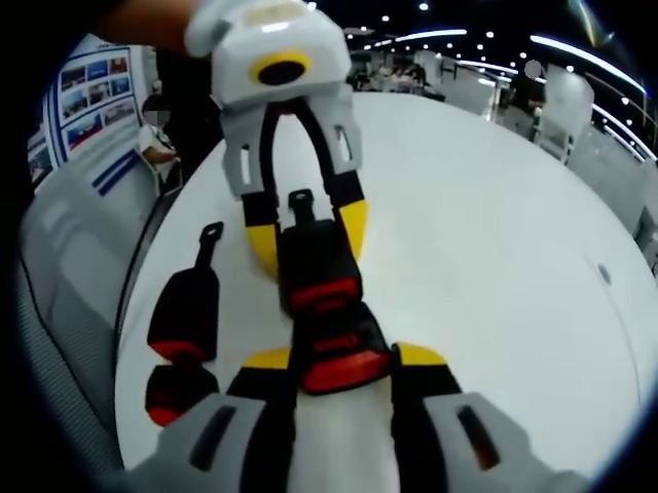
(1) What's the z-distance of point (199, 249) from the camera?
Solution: 194 millimetres
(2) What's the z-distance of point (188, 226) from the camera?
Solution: 232 millimetres
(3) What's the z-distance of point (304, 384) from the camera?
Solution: 97 millimetres
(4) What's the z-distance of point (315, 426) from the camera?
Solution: 94 millimetres
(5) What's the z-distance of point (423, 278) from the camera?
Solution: 162 millimetres
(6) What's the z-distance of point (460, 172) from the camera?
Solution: 292 millimetres
